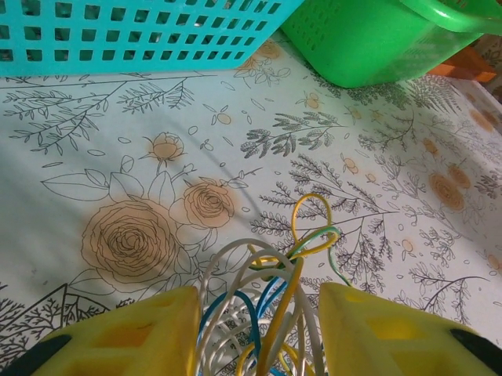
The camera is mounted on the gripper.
Which side edge, left or right, could the teal basket at x=49, y=37 reach only after the longer sideways trip?

Right

After exchanging the two side halves of this picture, would the right half contain the part of the green basket at x=361, y=42?

No

